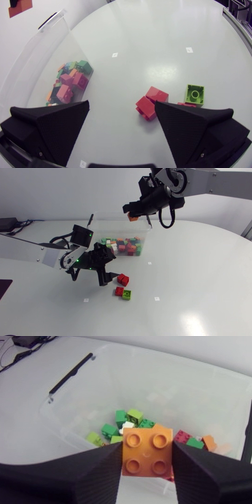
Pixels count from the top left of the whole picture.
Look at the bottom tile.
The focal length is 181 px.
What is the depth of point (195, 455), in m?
0.071
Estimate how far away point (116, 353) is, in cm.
32.3
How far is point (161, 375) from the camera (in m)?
0.308
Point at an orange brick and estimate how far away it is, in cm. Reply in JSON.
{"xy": [146, 449], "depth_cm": 10.2}
